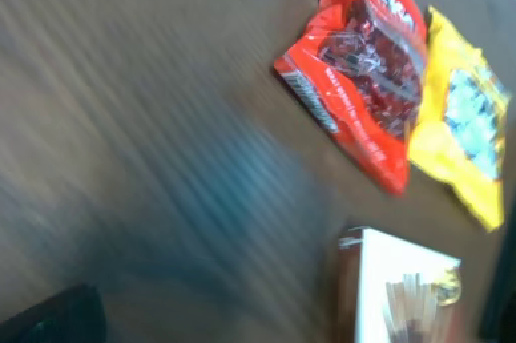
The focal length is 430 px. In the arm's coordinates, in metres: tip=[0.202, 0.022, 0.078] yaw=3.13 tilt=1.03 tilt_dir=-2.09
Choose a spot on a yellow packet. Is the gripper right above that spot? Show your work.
Yellow packet: pixel (456, 149)
Where the gripper would land: (139, 315)
Offset right in the picture ≈ 0.188 m
Offset up in the picture ≈ 0.110 m
Picture right, in the arm's axes = (cos(yaw), sin(yaw)) = (cos(3.13), sin(3.13)) = (-1.000, 0.012)
Picture up, in the arm's axes = (-sin(yaw), cos(yaw)) = (-0.012, -1.000)
Move = offset right × picture right + offset up × picture up = 0.188 × (-1.000, 0.012) + 0.110 × (-0.012, -1.000) = (-0.189, -0.108) m
New position = tip + move = (0.202, 0.022) + (-0.189, -0.108) = (0.013, -0.086) m
Distance to move = √((-0.189)² + (-0.108)²) = 0.218 m
Lined up (within 0.02 m)? 0.218 ≥ 0.02, so no
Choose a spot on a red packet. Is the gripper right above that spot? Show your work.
Red packet: pixel (353, 67)
Where the gripper would land: (139, 315)
Offset right in the picture ≈ 0.084 m
Offset up in the picture ≈ 0.128 m
Picture right, in the arm's axes = (cos(yaw), sin(yaw)) = (cos(3.13), sin(3.13)) = (-1.000, 0.012)
Picture up, in the arm's axes = (-sin(yaw), cos(yaw)) = (-0.012, -1.000)
Move = offset right × picture right + offset up × picture up = 0.084 × (-1.000, 0.012) + 0.128 × (-0.012, -1.000) = (-0.086, -0.127) m
New position = tip + move = (0.202, 0.022) + (-0.086, -0.127) = (0.116, -0.105) m
Distance to move = √((-0.086)² + (-0.127)²) = 0.153 m
Lined up (within 0.02 m)? 0.153 ≥ 0.02, so no
